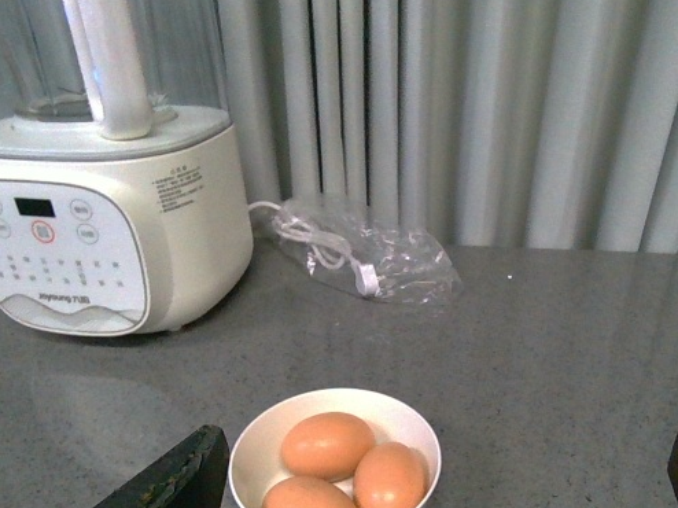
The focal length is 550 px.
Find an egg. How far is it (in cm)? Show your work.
Position in the image: (328, 444)
Endpoints: (284, 436), (365, 452)
Size in pixels = sqrt((365 - 284)**2 + (452 - 436)**2) = 83 px
Real size ~ 5.2 cm
Depth = focal length * real size / size in pixels = 550 * 5.2 / 83 = 34.5 cm
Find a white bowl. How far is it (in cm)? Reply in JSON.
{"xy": [254, 462], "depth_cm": 32.7}
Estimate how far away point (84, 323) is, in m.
0.462
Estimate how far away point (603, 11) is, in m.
0.550
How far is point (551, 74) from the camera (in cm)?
61.2
